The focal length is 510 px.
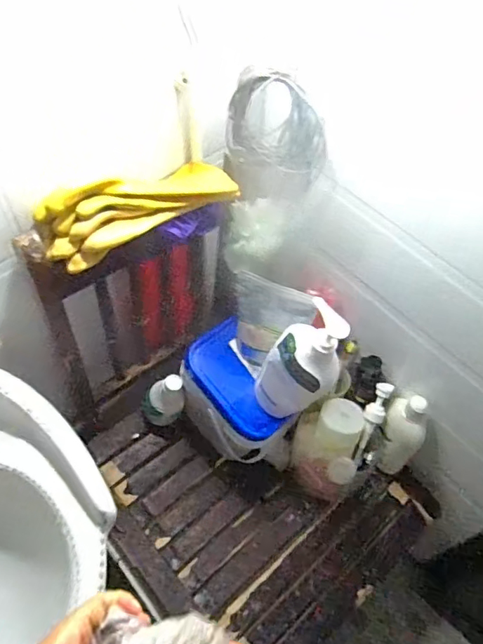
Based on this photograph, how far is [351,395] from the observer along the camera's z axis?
37.48 inches

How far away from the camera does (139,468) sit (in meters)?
0.948

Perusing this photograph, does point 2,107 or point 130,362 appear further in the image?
point 130,362

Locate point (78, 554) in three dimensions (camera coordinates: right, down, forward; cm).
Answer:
(-18.5, 26.5, 58.5)

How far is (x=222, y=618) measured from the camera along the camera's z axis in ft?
2.701

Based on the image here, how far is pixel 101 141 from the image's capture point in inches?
26.29

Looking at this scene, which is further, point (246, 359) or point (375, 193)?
point (246, 359)

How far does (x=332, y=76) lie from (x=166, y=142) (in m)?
0.239

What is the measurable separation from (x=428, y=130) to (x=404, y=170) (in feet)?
0.203

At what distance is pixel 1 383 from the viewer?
643mm

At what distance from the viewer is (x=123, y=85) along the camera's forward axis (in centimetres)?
64.0

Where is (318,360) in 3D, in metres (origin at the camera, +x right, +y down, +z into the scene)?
(0.101, 0.051, 0.678)

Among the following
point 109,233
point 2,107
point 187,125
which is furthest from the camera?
point 187,125

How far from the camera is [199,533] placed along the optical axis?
900 mm

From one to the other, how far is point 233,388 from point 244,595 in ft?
1.116

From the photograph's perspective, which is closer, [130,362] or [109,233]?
[109,233]

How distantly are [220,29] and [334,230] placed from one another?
13.12 inches

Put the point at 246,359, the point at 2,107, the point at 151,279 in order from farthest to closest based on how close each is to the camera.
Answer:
the point at 246,359 → the point at 151,279 → the point at 2,107

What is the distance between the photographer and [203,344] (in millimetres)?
864

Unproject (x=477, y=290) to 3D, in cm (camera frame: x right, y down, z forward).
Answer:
(33.7, -4.6, 73.2)

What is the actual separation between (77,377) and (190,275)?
0.817 ft

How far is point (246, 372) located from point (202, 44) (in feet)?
1.602

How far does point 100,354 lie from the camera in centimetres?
80.7
